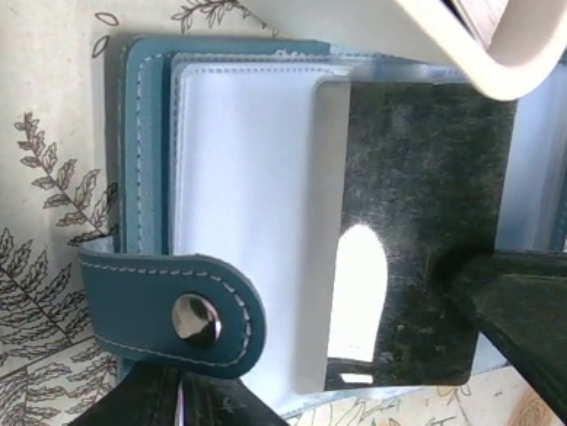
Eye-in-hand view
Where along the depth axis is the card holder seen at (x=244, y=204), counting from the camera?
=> 14.9 centimeters
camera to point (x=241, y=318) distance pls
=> 10.4 centimeters
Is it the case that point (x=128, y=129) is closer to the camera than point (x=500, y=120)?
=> yes
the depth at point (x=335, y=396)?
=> 19.2 centimeters
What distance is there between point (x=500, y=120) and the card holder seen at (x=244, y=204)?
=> 7.2 centimeters
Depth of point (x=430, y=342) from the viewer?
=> 18.6 centimeters
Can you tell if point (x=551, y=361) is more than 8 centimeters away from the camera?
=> yes
